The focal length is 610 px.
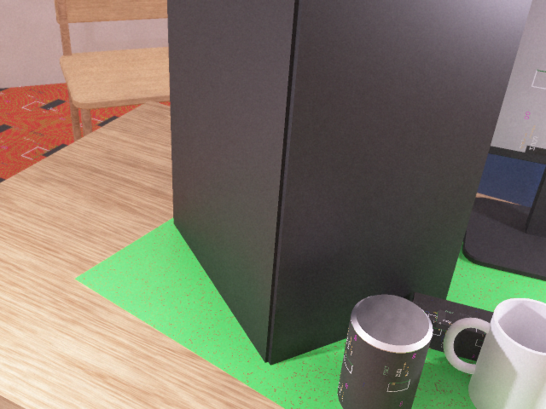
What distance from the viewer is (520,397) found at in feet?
1.88

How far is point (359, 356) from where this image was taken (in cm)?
54.9

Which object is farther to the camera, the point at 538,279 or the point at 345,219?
the point at 538,279

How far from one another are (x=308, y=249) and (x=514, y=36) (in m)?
0.27

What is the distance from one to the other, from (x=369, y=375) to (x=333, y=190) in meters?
0.17

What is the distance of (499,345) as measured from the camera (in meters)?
0.57

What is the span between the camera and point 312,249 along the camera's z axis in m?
0.58

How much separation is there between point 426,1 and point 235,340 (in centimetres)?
39.5

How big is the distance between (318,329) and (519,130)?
1.233ft

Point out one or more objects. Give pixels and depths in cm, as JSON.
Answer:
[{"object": "mug", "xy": [505, 360], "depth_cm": 56.4}]

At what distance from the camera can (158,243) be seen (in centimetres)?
80.8

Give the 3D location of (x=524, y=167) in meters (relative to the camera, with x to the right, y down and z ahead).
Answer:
(0.471, -0.070, 1.151)

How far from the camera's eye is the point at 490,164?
1178 mm

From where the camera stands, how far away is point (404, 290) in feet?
2.26

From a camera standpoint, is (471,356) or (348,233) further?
(471,356)

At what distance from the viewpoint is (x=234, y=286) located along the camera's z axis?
68.2 cm

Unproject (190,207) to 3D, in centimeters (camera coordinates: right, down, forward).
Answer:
(-10.3, 0.4, 76.4)

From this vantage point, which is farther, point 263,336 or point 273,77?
point 263,336
